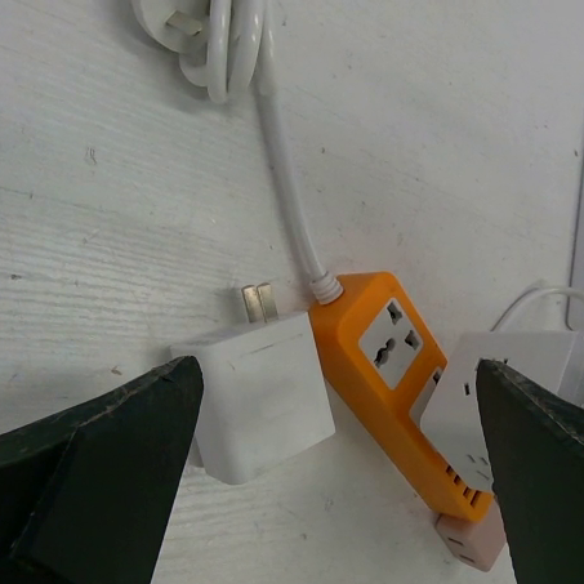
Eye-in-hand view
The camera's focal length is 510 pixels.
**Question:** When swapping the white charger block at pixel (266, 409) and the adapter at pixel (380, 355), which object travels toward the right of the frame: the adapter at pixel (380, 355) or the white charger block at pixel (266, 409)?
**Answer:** The white charger block.

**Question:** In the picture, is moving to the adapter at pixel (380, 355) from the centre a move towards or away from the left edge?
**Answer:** Away from.

